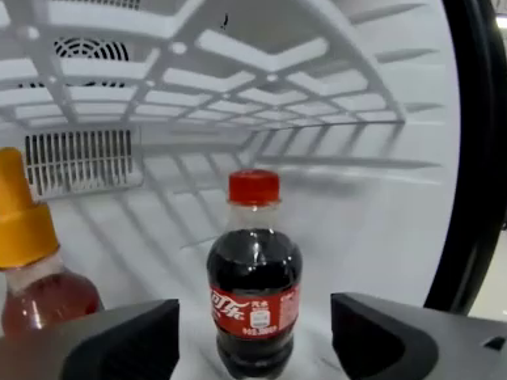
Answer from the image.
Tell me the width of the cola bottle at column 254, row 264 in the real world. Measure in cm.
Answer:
My estimate is 5.3 cm.
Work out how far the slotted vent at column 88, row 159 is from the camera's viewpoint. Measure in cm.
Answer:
13.3 cm.
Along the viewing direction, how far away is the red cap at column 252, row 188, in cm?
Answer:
10.0 cm from the camera.
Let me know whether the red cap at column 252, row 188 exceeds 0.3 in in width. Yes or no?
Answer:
Yes
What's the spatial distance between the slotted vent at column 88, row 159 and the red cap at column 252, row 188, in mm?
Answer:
It comes to 140 mm.
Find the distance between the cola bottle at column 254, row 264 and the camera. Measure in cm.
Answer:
It's about 10.2 cm away.
